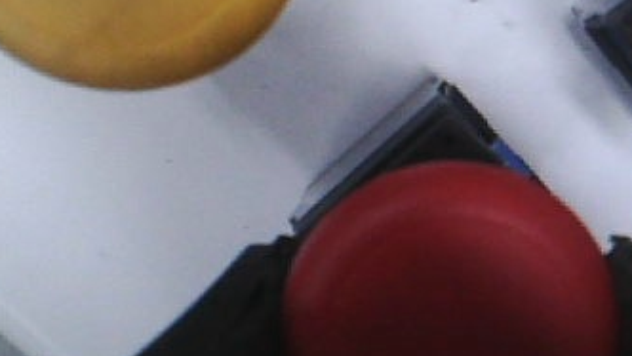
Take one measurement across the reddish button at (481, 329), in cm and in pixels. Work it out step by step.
Real size ≈ 3.8 cm
Opposite edges: (286, 329), (615, 329)
Size in pixels = 615 - 286 = 329 px
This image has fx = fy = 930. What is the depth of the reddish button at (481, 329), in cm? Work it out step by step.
Distance = focal length · real size / size in pixels = 930 · 3.8 / 329 = 10.7 cm
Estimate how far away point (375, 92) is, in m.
0.176
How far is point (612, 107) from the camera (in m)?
0.182
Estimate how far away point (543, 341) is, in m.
0.106
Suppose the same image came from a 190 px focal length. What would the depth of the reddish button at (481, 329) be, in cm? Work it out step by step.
Distance = focal length · real size / size in pixels = 190 · 3.8 / 329 = 2.2 cm
